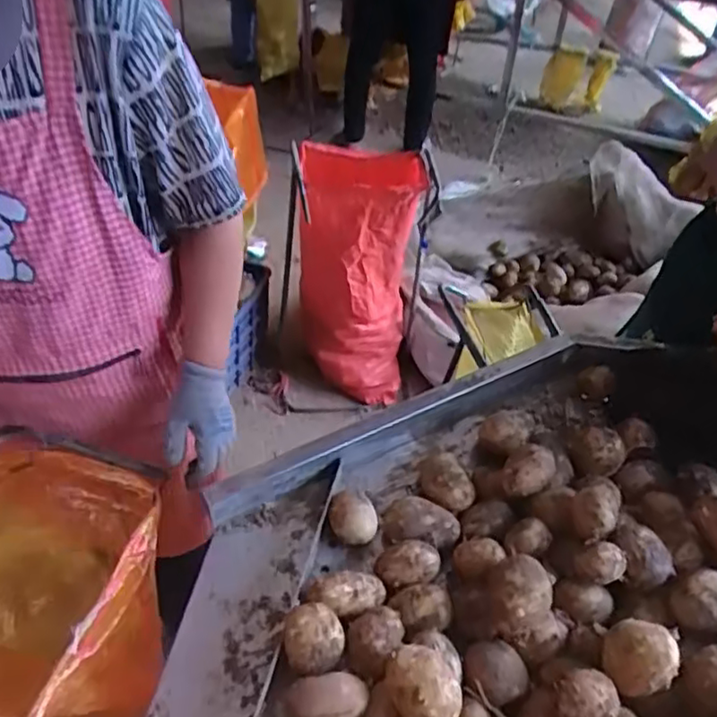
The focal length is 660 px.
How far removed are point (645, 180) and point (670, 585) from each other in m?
1.72

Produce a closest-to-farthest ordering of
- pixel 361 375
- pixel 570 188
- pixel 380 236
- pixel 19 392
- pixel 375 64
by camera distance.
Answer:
pixel 19 392, pixel 380 236, pixel 361 375, pixel 570 188, pixel 375 64

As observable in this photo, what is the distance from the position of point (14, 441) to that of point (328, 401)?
3.505 feet

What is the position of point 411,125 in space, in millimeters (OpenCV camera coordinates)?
(220, -959, 2713)

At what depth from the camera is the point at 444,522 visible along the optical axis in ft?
2.36

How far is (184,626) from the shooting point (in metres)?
0.66

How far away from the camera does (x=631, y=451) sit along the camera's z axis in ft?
2.63

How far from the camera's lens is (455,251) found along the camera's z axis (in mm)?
2222

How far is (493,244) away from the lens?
7.057 feet

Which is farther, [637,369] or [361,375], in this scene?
[361,375]

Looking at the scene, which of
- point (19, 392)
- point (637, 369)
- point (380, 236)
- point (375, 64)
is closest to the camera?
point (19, 392)

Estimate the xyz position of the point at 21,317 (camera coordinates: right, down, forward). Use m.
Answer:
(-0.362, -0.044, 0.706)

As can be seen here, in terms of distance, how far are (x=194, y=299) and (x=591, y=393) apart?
57.3 centimetres

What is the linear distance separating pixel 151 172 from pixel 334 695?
56.5cm

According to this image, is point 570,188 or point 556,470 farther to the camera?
point 570,188

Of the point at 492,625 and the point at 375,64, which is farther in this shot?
the point at 375,64

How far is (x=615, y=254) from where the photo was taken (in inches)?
82.05

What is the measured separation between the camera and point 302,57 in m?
2.69

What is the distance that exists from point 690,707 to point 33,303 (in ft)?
2.42

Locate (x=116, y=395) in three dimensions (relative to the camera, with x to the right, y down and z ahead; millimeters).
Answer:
(-296, 45, 804)

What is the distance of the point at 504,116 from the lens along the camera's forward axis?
2.67m

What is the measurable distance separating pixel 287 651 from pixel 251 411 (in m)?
1.20

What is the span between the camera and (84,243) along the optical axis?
0.68m
